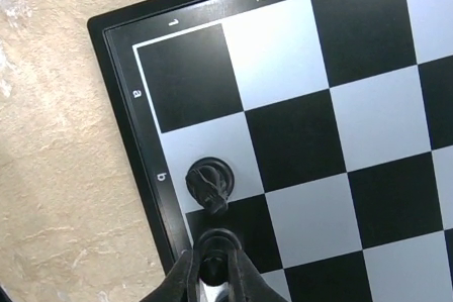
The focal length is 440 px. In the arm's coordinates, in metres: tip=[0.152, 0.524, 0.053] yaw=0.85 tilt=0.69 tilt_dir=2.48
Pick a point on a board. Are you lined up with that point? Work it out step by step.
Board: pixel (408, 95)
Going straight down, the gripper lands at: (213, 257)
Gap right in the picture ~ 0.069 m
Gap up in the picture ~ 0.055 m
Picture right, in the arm's axes = (cos(yaw), sin(yaw)) = (cos(0.85), sin(0.85)) = (0.660, 0.751)
Picture up, in the arm's axes = (-sin(yaw), cos(yaw)) = (-0.751, 0.660)
Move = gap right * picture right + gap up * picture up = 0.069 * (0.660, 0.751) + 0.055 * (-0.751, 0.660) = (0.004, 0.088) m
New position = tip + move = (0.152, 0.524) + (0.004, 0.088) = (0.156, 0.612) m
Length of the move = sqrt(0.004**2 + 0.088**2) = 0.088 m
Lined up (within 0.02 m)? 0.088 >= 0.02, so no
